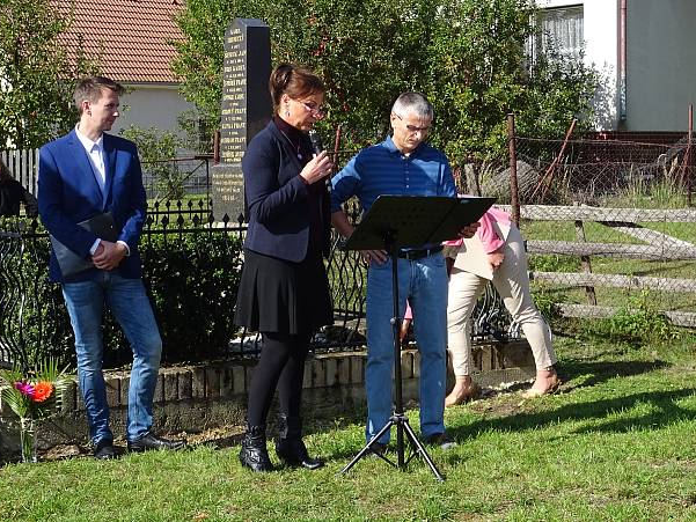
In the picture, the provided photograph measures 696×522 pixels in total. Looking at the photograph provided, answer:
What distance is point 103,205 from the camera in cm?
672

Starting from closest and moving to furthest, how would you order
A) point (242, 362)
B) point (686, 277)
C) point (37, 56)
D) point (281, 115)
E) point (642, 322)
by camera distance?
point (281, 115), point (242, 362), point (642, 322), point (686, 277), point (37, 56)

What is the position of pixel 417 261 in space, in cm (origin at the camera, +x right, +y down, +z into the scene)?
(37, 0, 663)

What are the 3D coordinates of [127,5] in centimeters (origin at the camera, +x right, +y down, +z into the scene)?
(-647, -753, 3684)

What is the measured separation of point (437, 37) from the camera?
785 inches

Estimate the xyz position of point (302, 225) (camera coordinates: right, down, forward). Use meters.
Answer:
(-0.22, -0.17, 6.02)

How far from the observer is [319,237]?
6.15 meters

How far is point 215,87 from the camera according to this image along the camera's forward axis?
24527mm

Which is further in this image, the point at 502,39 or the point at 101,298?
the point at 502,39

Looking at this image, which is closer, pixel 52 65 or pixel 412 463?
pixel 412 463

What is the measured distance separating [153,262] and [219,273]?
0.45 m

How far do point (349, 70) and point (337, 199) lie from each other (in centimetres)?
1404

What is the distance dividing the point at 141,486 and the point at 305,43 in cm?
1484

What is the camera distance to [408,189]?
6.57 metres

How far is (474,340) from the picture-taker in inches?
356

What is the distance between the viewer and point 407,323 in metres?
8.38

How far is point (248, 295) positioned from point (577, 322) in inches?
214

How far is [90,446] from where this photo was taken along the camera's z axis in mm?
7280

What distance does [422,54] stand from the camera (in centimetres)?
2028

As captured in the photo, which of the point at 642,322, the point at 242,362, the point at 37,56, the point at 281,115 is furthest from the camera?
the point at 37,56

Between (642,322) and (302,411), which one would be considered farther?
(642,322)

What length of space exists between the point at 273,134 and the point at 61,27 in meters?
14.0

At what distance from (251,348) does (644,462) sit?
3027 mm
